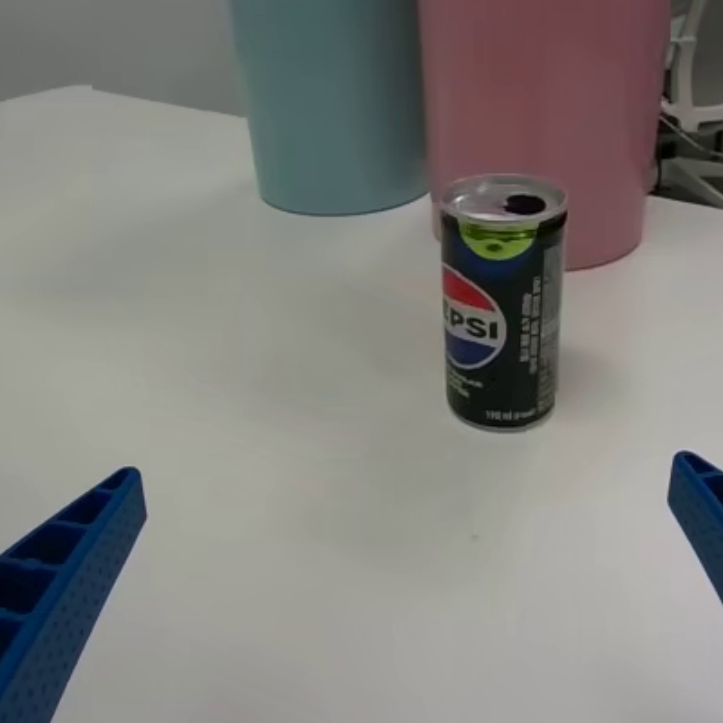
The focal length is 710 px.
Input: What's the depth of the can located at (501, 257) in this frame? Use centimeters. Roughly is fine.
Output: Around 28 cm
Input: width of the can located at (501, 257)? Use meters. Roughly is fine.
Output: Around 0.05 m
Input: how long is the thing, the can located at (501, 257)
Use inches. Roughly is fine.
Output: Around 4 in
